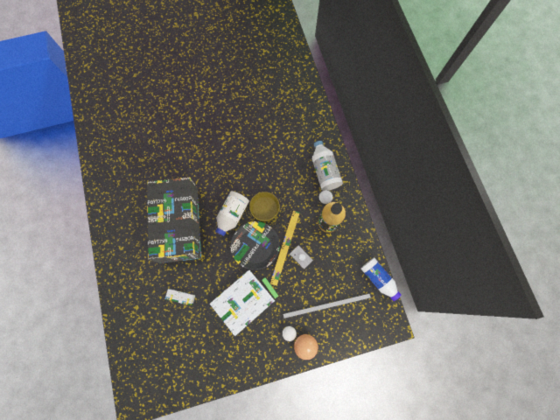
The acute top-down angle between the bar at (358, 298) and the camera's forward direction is 77°.
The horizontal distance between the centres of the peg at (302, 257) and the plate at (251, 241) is 149 millimeters.
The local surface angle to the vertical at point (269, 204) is 89°.
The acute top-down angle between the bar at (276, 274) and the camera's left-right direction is 72°.
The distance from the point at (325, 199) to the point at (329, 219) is 128 millimeters.
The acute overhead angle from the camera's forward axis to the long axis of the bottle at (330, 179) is 15°.
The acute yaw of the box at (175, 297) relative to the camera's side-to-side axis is 13°.
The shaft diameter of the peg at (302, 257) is 19 millimeters.
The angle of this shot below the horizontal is 75°.
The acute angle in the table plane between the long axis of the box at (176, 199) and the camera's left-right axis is 83°.
